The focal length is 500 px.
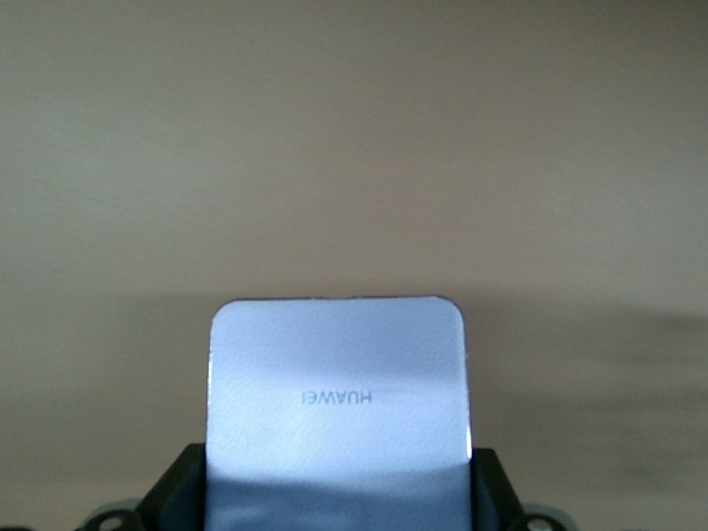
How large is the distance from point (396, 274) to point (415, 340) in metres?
0.109

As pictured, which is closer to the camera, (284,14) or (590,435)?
(284,14)

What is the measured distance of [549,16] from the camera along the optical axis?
0.819 feet

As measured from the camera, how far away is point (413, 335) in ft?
0.475

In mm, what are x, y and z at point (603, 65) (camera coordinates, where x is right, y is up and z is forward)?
(128, 102, 252)

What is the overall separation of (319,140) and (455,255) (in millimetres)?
88

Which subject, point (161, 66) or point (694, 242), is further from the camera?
point (694, 242)

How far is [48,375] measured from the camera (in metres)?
0.244

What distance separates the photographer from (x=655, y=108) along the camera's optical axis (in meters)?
0.255

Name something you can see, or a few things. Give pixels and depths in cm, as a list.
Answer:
- phone [337, 409]: 14.2 cm

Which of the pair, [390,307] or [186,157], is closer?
[390,307]

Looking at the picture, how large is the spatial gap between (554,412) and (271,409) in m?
0.180

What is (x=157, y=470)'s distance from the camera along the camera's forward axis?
24.9cm

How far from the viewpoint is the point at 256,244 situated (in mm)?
247

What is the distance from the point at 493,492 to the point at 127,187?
20.8 cm

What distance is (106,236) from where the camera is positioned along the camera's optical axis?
24.2cm

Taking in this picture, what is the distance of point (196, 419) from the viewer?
249mm

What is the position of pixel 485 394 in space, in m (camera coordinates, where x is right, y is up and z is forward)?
(0.069, -0.067, 0.257)
